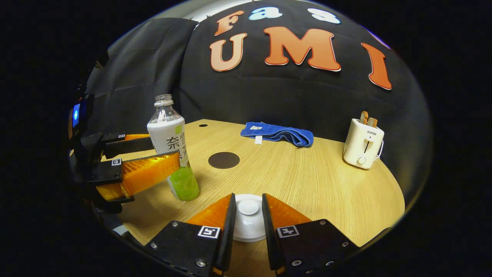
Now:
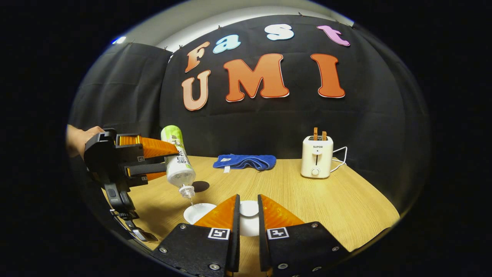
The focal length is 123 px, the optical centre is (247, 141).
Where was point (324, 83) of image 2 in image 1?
[374, 71]
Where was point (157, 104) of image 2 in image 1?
[178, 66]
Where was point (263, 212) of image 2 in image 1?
on the gripper
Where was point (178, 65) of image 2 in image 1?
[206, 31]
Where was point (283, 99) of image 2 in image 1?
[333, 73]
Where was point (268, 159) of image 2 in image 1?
[307, 135]
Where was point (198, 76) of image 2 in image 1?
[231, 38]
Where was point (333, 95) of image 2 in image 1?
[381, 84]
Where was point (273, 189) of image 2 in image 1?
[319, 173]
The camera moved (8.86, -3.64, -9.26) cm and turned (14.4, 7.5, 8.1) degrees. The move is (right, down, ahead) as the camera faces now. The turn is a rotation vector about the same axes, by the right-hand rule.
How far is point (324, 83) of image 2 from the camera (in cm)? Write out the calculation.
Match in image 1: (374, 71)
Lens distortion: too large to triangulate
Depth by eye ≈ 42.2 cm
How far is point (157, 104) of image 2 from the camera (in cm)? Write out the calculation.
Match in image 1: (178, 66)
Lens distortion: too large to triangulate
Depth by eye ≈ 86.1 cm
